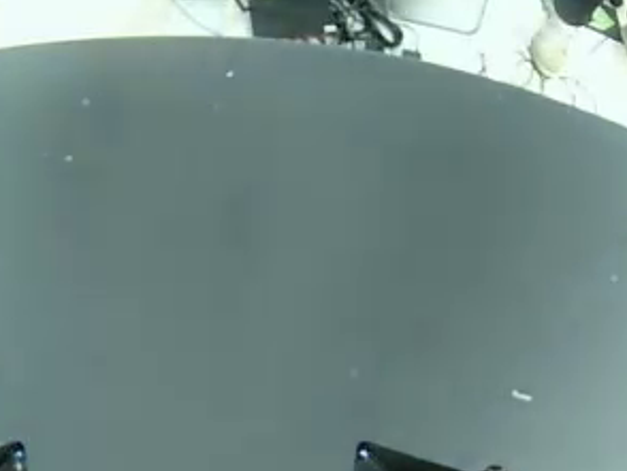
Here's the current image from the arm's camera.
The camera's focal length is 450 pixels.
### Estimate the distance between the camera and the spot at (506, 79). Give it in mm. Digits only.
1076

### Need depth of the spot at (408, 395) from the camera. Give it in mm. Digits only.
273

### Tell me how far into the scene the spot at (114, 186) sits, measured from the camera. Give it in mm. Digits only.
316

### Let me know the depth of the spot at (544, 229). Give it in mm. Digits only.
281

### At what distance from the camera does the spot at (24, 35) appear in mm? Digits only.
1255

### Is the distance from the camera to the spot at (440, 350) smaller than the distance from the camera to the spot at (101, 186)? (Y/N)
Y

